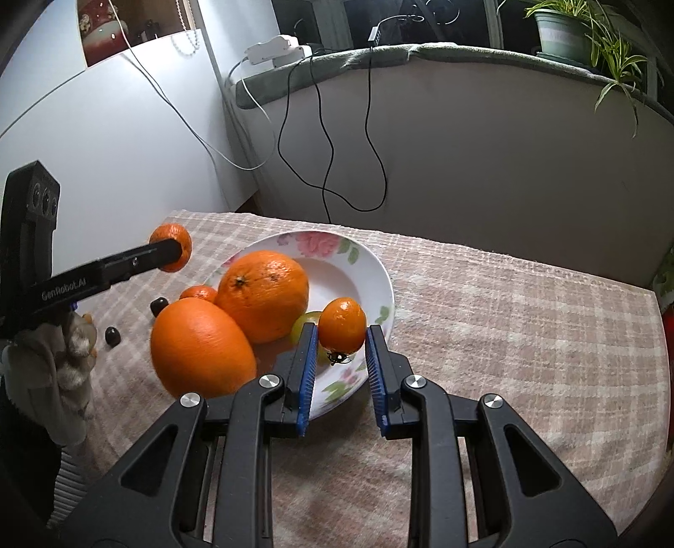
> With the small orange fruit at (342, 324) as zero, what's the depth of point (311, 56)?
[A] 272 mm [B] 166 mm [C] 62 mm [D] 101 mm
[A]
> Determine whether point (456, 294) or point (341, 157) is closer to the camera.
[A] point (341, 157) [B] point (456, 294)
[B]
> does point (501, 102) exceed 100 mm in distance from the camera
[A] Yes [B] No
[A]
